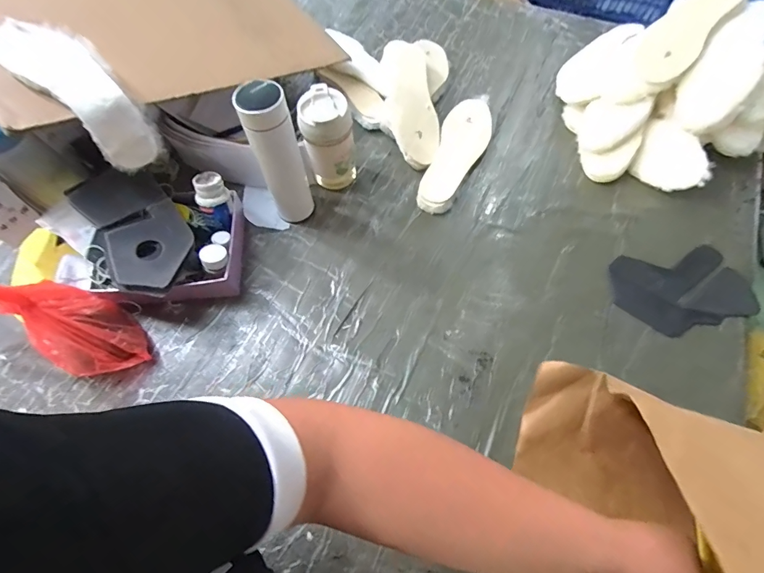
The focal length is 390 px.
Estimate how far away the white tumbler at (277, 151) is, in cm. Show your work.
Opposite edges: (251, 80), (308, 218)
Physical span ≈ 23.2 cm
Apparent span = sqrt((308 - 251)^2 + (218 - 80)^2) = 149 px
Depth = focal length * physical span / apparent span = 390 * 23.2 / 149 = 60.7 cm
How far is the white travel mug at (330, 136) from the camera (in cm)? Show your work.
Opposite edges: (312, 84), (346, 187)
Physical span ≈ 18.4 cm
Apparent span = sqrt((346 - 312)^2 + (187 - 84)^2) = 108 px
Depth = focal length * physical span / apparent span = 390 * 18.4 / 108 = 66.4 cm
